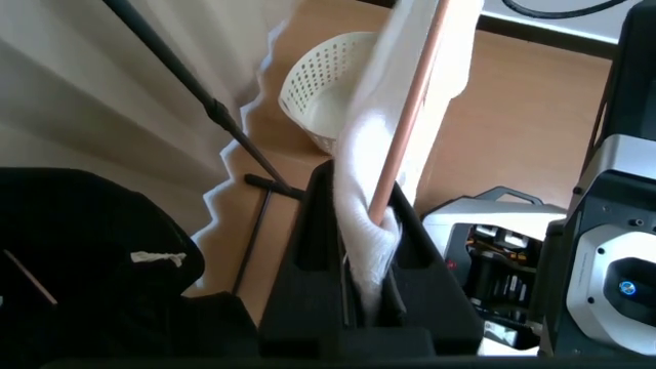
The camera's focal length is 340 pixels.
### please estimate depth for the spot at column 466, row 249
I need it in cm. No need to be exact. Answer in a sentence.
Along the camera's viewing axis, the spot at column 466, row 249 is 105 cm out.

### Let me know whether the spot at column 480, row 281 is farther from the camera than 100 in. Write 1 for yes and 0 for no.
0

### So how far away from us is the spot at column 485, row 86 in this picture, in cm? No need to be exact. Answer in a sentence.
In this image, the depth of the spot at column 485, row 86 is roughly 141 cm.

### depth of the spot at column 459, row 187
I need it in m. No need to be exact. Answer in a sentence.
The spot at column 459, row 187 is at a depth of 1.33 m.

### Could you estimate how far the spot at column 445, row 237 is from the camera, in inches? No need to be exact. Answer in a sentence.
The spot at column 445, row 237 has a depth from the camera of 41 in.

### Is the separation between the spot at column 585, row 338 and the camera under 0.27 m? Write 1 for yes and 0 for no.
0

